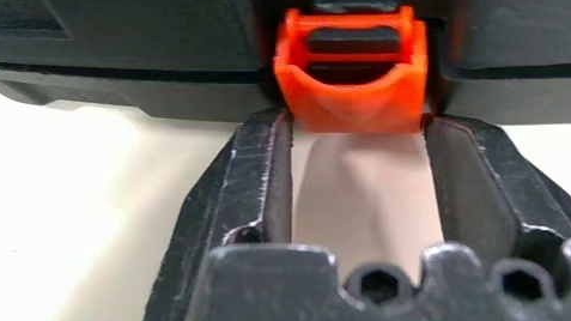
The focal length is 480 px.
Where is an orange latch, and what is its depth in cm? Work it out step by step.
Pixel: (350, 71)
Edge pixels: (274, 70), (426, 70)
Size in pixels = 426 - 274 = 152 px
Actual size ≈ 2.6 cm
Distance = focal length · actual size / size in pixels = 480 · 2.6 / 152 = 8.2 cm
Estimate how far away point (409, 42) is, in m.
0.08
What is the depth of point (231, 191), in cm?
6.7
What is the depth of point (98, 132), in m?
0.13
